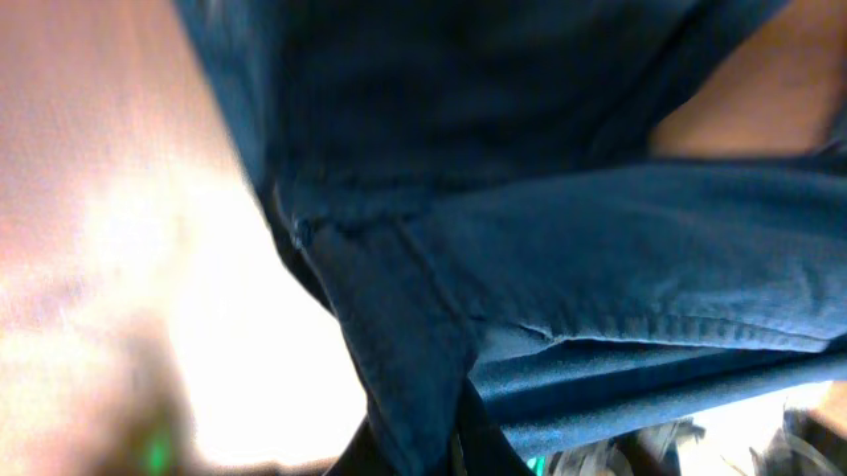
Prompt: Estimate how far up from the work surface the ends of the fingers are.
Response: 21.1 centimetres

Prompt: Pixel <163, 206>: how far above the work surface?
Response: 0.0 centimetres

